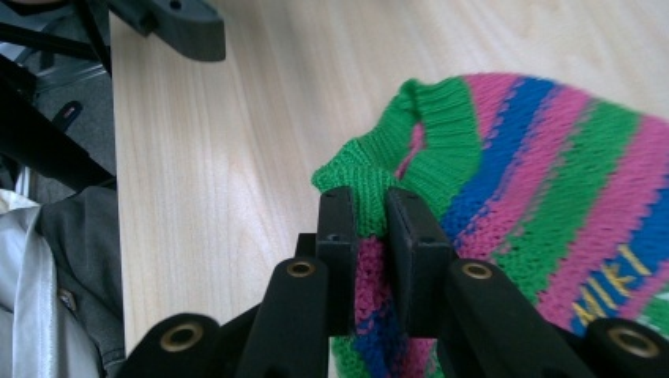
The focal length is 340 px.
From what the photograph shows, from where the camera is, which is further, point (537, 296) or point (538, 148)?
point (538, 148)

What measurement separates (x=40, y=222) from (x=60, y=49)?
105.9 centimetres

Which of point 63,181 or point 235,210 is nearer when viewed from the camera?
point 235,210

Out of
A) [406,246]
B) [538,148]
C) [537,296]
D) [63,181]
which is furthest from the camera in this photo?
[63,181]

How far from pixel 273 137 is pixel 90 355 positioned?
8.92 inches

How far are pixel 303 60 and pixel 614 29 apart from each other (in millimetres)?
161

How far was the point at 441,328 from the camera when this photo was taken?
0.071 m

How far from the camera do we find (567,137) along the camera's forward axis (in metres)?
0.122

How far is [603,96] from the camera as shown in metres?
0.161

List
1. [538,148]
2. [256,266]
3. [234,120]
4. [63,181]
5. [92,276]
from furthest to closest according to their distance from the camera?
[63,181]
[92,276]
[234,120]
[256,266]
[538,148]

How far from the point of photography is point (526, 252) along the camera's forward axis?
10.3 cm

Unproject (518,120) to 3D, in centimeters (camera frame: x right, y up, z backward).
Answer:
(7.2, 2.7, -13.3)

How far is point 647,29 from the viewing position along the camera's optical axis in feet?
0.552

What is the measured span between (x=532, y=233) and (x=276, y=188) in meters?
0.115

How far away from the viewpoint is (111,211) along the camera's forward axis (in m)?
0.312

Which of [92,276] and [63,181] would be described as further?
[63,181]

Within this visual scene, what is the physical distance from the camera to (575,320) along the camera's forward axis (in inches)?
3.71

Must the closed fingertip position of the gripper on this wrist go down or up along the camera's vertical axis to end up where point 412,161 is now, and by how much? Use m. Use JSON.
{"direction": "up", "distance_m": 0.018}

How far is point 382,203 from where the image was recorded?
9.9 cm

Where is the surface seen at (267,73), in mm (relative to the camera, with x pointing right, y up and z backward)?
(-39, 68, -201)

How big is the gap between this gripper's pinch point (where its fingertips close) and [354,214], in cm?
2.7

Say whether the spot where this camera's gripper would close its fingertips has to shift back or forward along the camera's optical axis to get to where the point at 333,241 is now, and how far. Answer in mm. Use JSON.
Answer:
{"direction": "back", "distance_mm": 41}

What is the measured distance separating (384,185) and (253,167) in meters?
0.099

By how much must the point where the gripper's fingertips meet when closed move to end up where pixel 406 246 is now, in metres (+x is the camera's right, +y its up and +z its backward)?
(0.007, -0.006, 0.039)

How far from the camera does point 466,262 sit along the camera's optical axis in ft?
0.228

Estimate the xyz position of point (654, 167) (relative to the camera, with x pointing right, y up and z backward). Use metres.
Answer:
(0.095, 0.006, -0.101)

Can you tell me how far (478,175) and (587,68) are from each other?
0.098 metres
